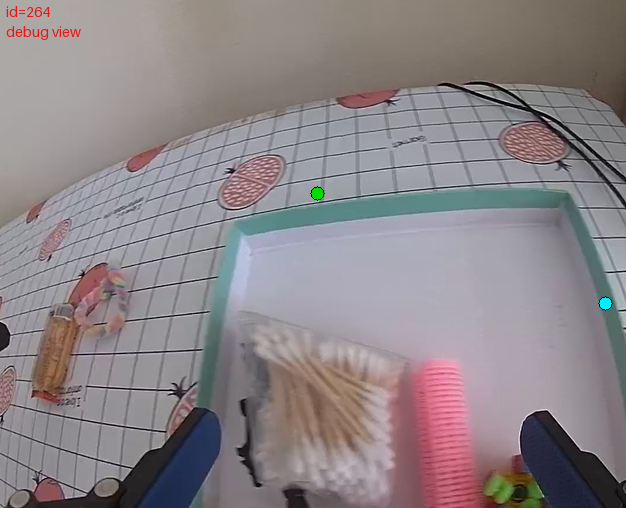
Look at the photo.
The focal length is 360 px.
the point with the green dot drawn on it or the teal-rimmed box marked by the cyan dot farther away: The point with the green dot drawn on it
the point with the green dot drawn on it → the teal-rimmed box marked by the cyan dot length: 23 centimeters
